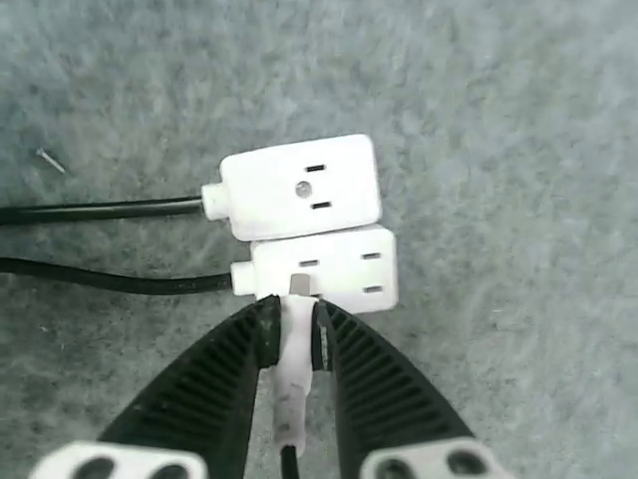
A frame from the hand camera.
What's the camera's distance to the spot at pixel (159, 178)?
About 152 millimeters.
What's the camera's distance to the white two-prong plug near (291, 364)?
About 126 millimeters.
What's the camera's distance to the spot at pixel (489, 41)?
About 176 millimeters.
